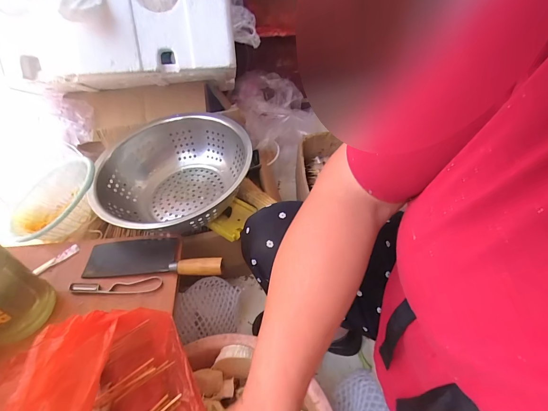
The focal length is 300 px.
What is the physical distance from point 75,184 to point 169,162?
0.798ft

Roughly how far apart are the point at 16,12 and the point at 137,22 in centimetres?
22.6

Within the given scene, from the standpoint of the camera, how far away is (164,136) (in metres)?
0.801

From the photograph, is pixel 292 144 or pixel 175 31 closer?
pixel 175 31

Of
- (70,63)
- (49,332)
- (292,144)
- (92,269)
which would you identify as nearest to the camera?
(49,332)

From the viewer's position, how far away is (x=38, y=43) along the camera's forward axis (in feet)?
2.038

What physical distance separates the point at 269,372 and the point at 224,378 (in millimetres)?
416

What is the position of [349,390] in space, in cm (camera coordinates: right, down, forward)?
(15.3, 37.5, 60.5)

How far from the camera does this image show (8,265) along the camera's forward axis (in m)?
0.428

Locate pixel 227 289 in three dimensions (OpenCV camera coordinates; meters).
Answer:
(-0.114, 0.208, 0.740)

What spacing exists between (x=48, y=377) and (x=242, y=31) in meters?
0.919

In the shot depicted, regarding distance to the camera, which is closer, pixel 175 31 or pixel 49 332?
pixel 49 332

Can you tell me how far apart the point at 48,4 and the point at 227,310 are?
732mm

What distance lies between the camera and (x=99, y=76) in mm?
681

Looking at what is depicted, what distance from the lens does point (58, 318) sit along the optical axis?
0.522 meters

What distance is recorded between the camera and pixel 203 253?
0.719m

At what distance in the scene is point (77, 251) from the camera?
605mm

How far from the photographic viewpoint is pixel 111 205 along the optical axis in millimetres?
671

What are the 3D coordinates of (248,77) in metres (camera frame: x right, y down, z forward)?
(-0.107, -0.543, 1.265)

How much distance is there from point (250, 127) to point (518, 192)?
0.932 metres

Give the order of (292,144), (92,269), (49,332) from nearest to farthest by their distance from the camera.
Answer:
1. (49,332)
2. (92,269)
3. (292,144)

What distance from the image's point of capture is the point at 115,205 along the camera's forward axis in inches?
26.98
